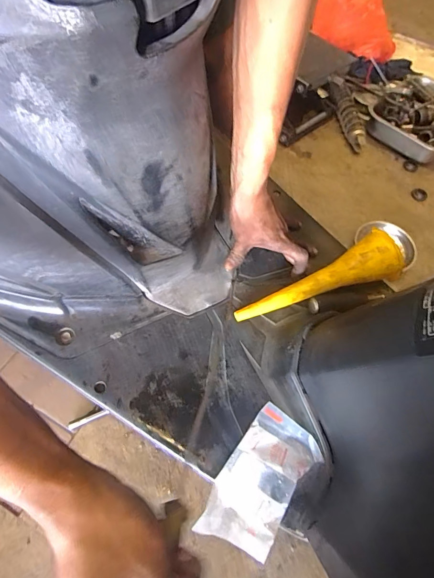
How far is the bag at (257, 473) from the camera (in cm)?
36.4
